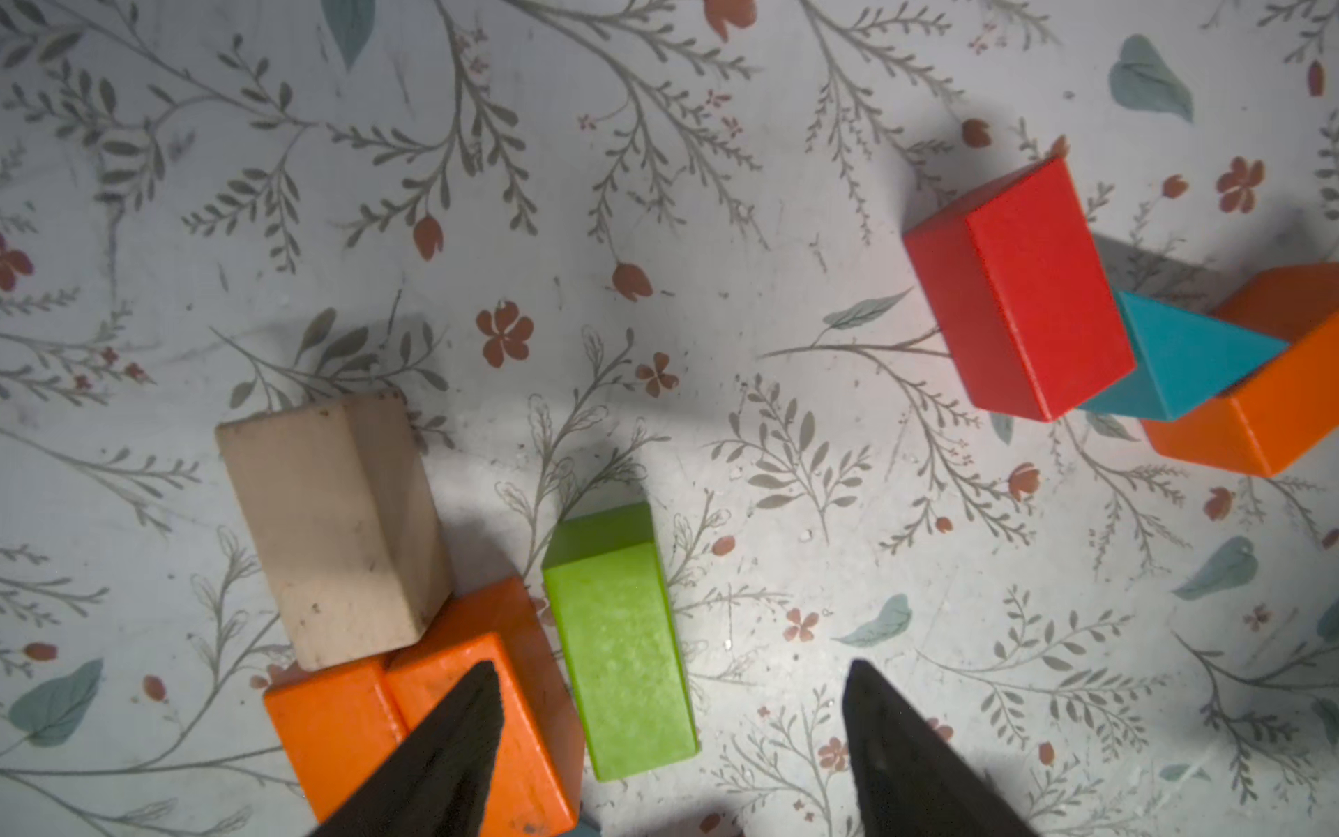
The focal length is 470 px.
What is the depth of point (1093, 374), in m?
0.12
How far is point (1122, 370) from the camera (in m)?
0.12
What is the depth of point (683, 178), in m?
0.13
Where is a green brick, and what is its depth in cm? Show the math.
Position in the image: (616, 637)
Edges: (564, 654), (675, 631)
Size in the image = sqrt((675 - 564)^2 + (654 - 631)^2) = 113 px
Physical size: about 2.9 cm
Depth = focal length * physical size / size in the image = 470 * 2.9 / 113 = 12.1 cm
